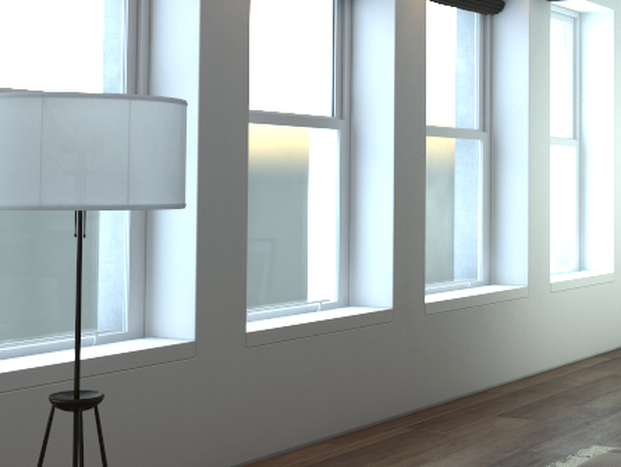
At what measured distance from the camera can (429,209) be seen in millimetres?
8708

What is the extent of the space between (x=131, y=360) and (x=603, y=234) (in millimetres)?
6027

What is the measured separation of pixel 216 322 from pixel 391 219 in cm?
175

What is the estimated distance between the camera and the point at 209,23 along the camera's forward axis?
6.19 m

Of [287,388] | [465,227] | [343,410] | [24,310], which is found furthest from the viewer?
[465,227]

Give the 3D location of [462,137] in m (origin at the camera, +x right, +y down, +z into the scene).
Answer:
(1.12, -0.71, 9.07)

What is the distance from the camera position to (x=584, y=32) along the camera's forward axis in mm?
10824

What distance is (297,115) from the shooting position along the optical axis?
7.43 m

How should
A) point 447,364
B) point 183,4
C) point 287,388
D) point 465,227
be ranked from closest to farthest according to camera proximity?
point 183,4 → point 287,388 → point 447,364 → point 465,227

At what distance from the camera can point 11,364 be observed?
215 inches

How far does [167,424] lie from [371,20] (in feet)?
9.77

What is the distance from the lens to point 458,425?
747 centimetres

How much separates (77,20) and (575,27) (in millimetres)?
6013

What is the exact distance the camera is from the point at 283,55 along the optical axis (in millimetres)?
7314

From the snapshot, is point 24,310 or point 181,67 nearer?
point 24,310

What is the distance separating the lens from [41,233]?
5.82 metres

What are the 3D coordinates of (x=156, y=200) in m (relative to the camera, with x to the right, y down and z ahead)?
(-0.49, -0.11, 4.10)

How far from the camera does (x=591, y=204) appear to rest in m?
10.8

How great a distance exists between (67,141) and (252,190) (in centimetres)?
314

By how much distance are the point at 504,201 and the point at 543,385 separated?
4.72ft

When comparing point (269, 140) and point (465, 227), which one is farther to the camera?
point (465, 227)

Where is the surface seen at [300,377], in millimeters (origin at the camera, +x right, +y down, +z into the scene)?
(-49, 780, 6917)

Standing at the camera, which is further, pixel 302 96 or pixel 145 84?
pixel 302 96
